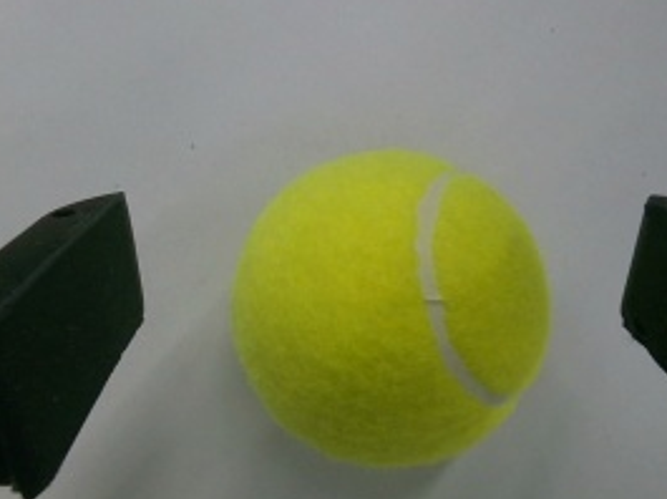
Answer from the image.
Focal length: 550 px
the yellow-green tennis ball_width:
2.2 inches
